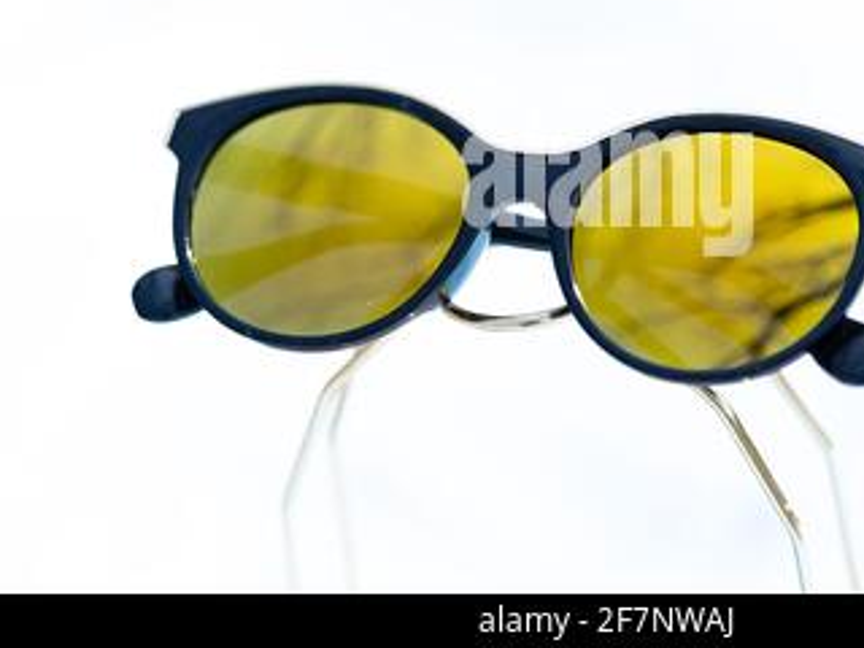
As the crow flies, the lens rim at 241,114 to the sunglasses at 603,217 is seventy-eight millimetres.
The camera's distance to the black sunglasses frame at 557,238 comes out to five hundred nine millimetres.
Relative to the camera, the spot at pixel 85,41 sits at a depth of six hundred eighty-nine millimetres.
